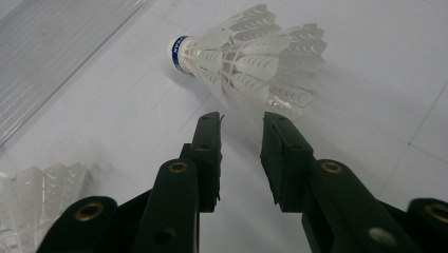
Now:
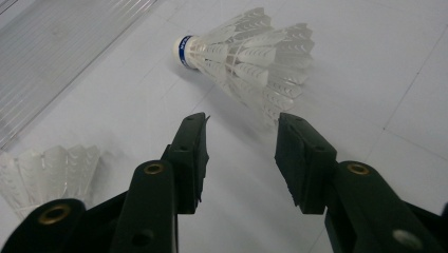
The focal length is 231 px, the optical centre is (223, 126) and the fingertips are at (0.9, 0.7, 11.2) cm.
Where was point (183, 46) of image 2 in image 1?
[176, 50]
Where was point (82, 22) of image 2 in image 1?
[73, 21]
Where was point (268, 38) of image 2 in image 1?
[272, 42]
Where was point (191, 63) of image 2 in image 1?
[186, 68]
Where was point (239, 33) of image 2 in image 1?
[239, 32]
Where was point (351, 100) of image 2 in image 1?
[370, 109]
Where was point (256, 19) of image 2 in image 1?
[258, 17]
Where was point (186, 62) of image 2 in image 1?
[180, 67]
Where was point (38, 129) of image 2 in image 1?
[26, 138]
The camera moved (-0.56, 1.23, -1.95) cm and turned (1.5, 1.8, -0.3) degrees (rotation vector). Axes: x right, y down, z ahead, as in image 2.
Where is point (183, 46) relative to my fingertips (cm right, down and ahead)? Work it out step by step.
Same point in image 1: (176, 50)
Lens distortion: small
Without the rotation = (176, 50) rotated by (-1.5, -1.8, 0.3) degrees = (169, 56)
Disparity in x = 169 - 183 = -14 px
Pixels from centre = 169 - 223 = -54 px
Depth = (focal length * move right - pixels from centre * move ahead) / disparity = (231 * (-0.56) - (-54) * (-1.95)) / (-14) = (-129.36 - 105.3) / (-14) = -234.66 / (-14) = 16.8 cm
Right of the camera = (x - centre x) * depth / focal length = (183 - 223) * 16.8 / 231 = -2.9 cm
Down from the camera = (y - centre y) * depth / focal length = (46 - 126) * 16.8 / 231 = -5.8 cm
Offset = (right, down, depth) - fingertips = (-2.9, -5.8, 16.8) - (0.9, 0.7, 11.2) = (-3.8, -6.5, 5.6) cm
Between the fingers? no
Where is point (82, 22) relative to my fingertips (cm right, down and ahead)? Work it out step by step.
Same point in image 1: (73, 21)
Lens distortion: small
Without the rotation = (73, 21) rotated by (-1.5, -1.8, 0.3) degrees = (65, 25)
Disparity in x = 65 - 82 = -17 px
Pixels from centre = 65 - 223 = -158 px
Depth = (focal length * move right - pixels from centre * move ahead) / disparity = (231 * (-0.56) - (-158) * (-1.95)) / (-17) = (-129.36 - 308.1) / (-17) = -437.46 / (-17) = 25.7 cm
Right of the camera: about -15.9 cm
Down from the camera: about -11.7 cm
Offset = (right, down, depth) - fingertips = (-15.9, -11.7, 25.7) - (0.9, 0.7, 11.2) = (-16.8, -12.4, 14.5) cm
Between the fingers? no
